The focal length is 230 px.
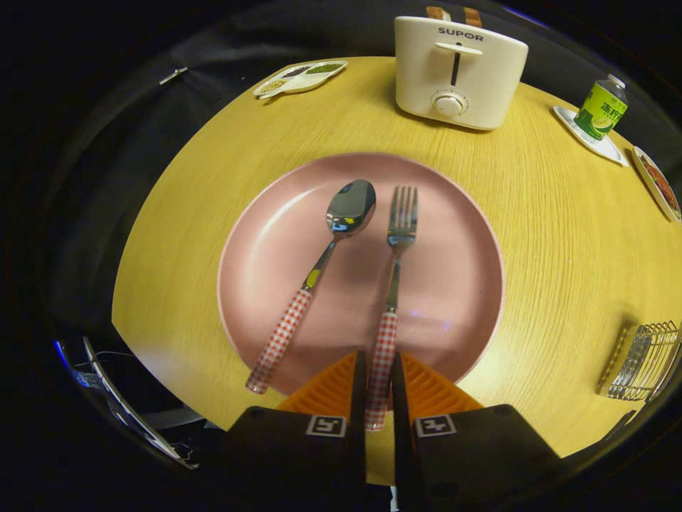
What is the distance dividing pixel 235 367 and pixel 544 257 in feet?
0.953

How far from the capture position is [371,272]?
0.539ft

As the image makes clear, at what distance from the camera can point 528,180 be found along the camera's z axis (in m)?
0.165

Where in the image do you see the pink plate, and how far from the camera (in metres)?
(276, 249), 0.183 metres

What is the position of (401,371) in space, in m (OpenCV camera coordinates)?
(0.030, 0.072, 0.109)

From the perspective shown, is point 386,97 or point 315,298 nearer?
point 315,298

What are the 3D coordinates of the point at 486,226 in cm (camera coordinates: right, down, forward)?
(9.6, -2.4, 13.3)

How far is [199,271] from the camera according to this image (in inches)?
8.24

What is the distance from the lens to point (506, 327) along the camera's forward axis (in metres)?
0.135

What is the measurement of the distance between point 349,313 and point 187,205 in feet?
0.856

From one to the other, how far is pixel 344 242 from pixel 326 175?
6.7 centimetres

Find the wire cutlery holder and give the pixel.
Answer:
(647, 360)

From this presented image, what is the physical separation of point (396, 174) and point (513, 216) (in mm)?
112

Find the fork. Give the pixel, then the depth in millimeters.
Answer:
[396,263], 159 millimeters

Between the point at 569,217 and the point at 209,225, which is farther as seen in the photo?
the point at 209,225

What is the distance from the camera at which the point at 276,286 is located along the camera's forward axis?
17.5 cm

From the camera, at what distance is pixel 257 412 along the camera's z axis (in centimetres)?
6.6

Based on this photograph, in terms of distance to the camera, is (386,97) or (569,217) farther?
(386,97)

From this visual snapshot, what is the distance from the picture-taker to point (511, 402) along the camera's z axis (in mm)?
111

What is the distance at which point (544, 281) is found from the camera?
5.35 inches
